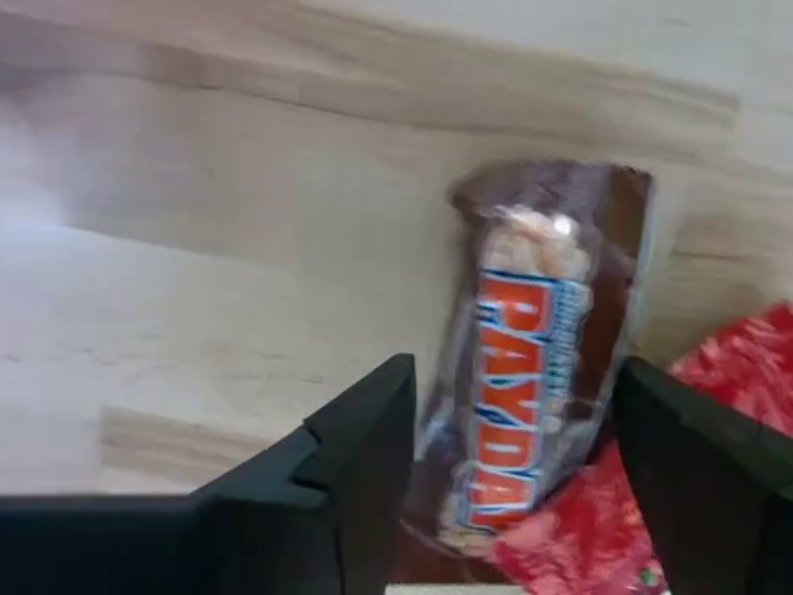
**Question:** How far should you strafe to line up with the red crinkly packet (inches)? Reply in plain English.
**Answer:** The lateral offset of the red crinkly packet from the gripper fingertips is 0.4 in to the right.

**Question:** Say whether I should move up or down, in my camera's view, to point at the red crinkly packet. Reply in plain English.
**Answer:** To point right at the red crinkly packet, the image-frame shift for the gripper is down.

